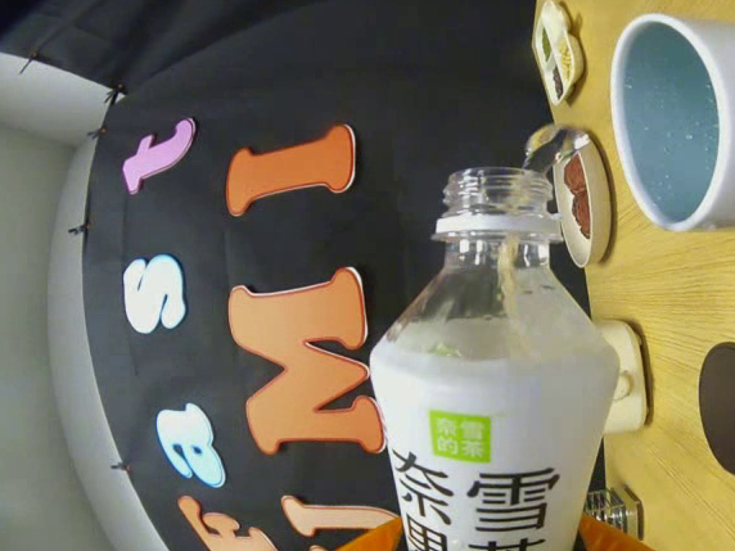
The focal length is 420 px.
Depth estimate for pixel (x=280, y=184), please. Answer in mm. 804 millimetres
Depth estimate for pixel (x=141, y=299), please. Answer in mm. 932 millimetres
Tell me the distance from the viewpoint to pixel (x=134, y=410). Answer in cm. 94.7 centimetres
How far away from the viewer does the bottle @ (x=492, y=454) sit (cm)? 7.1 centimetres
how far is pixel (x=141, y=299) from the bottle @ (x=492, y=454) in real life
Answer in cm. 104.1 centimetres
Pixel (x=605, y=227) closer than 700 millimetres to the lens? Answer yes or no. yes
